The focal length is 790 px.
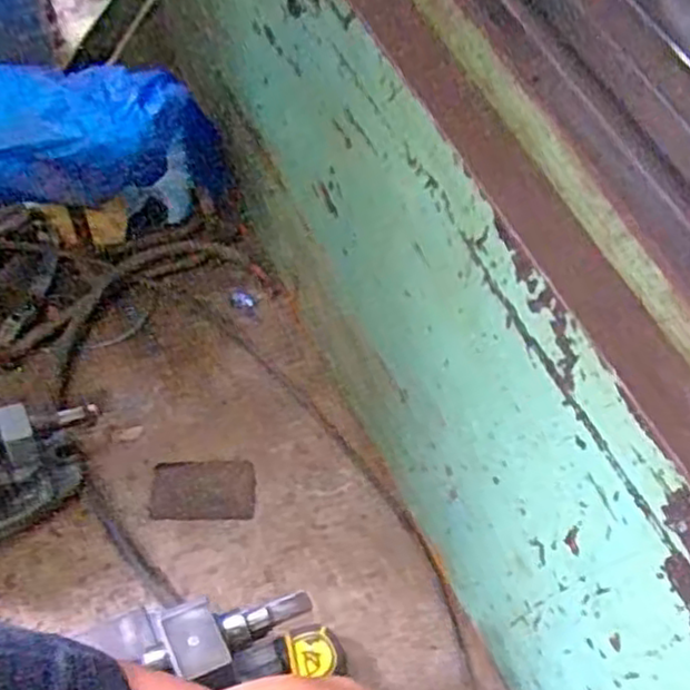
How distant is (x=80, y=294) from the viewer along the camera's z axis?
3.396 feet

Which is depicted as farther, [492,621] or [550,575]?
[492,621]

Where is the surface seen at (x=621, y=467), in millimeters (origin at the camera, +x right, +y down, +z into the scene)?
(161, 72, 455)

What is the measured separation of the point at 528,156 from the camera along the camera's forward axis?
50.4 centimetres

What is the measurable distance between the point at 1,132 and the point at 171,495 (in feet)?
1.429

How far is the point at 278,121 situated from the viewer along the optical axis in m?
0.862

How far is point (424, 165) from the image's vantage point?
22.29 inches

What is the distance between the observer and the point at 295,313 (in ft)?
3.422

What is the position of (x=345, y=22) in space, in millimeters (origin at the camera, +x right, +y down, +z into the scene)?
(0, -225, 603)

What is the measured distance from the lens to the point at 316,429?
0.984m

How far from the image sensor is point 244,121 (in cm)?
95.3

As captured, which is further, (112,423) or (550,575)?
(112,423)

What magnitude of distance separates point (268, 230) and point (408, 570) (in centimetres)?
45.3

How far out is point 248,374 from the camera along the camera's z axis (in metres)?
1.016

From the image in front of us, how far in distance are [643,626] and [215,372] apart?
649 mm

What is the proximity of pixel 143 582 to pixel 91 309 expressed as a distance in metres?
0.364

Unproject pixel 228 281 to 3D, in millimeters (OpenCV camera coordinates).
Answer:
(-155, -82, 1081)

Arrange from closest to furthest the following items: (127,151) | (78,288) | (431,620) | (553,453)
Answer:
(553,453) < (431,620) < (127,151) < (78,288)

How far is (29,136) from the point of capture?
2.969 feet

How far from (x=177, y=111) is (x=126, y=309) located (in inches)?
9.94

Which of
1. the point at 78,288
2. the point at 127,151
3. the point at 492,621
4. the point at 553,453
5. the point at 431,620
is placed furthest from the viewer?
the point at 78,288

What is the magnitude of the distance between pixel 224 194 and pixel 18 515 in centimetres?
46.9

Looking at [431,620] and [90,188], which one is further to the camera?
[90,188]
